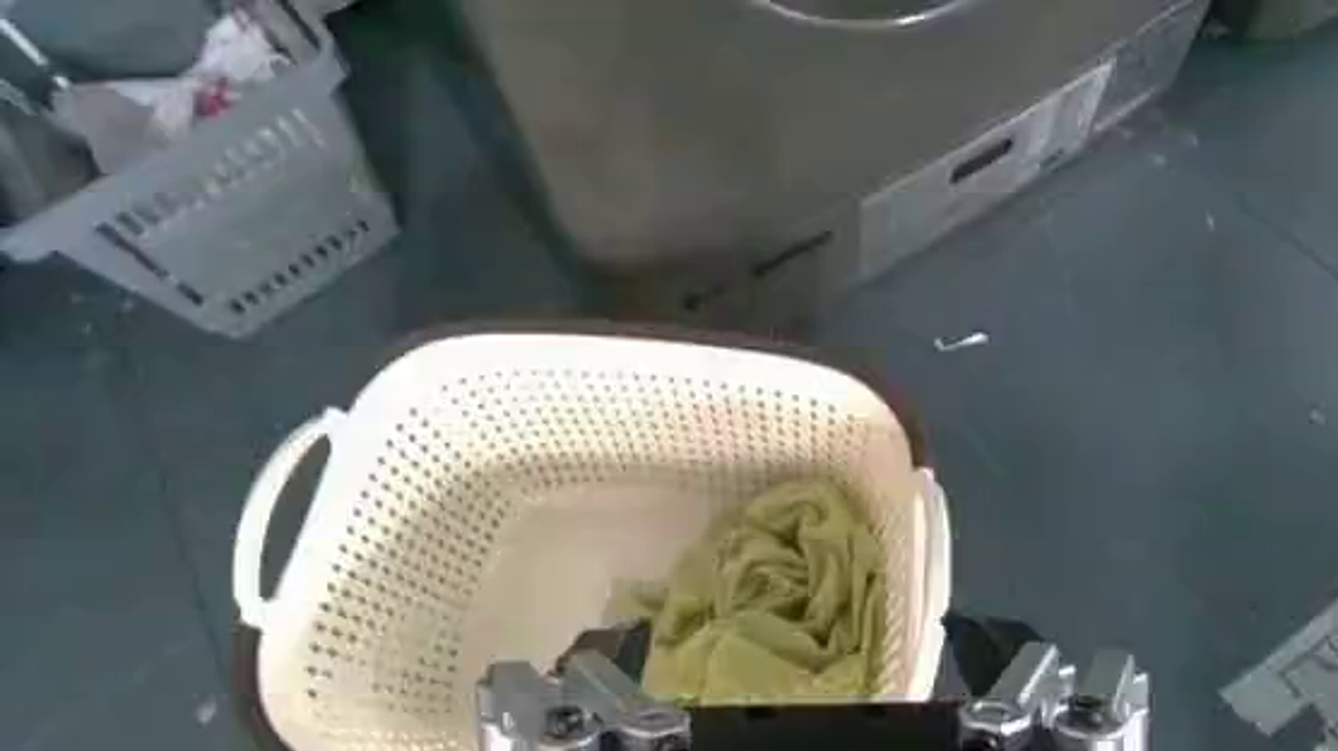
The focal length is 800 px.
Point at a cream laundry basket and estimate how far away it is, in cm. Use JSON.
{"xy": [542, 456], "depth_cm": 63.8}
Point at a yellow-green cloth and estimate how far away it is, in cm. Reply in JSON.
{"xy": [761, 610], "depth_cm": 53.1}
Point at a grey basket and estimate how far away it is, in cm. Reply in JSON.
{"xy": [232, 222], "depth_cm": 65.8}
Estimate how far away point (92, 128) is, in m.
0.741
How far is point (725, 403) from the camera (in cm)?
54.1
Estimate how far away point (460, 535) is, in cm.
62.5
